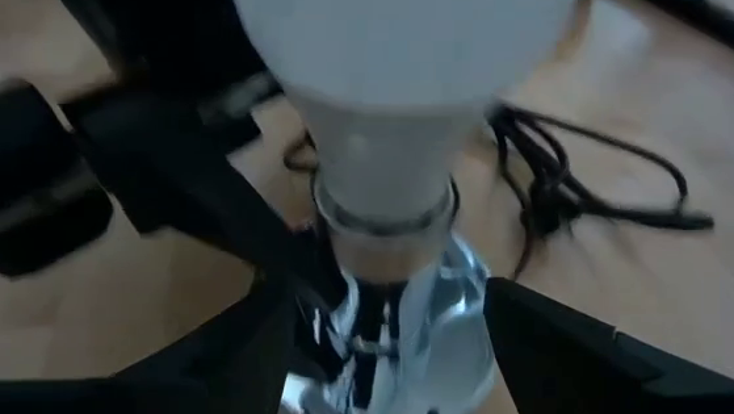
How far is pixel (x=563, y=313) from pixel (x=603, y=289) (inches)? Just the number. 5
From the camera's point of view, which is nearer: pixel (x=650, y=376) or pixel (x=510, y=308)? pixel (x=650, y=376)
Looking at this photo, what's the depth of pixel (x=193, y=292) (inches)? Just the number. 7
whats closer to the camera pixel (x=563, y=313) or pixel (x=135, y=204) pixel (x=563, y=313)
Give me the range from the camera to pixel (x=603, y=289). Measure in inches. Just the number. 8
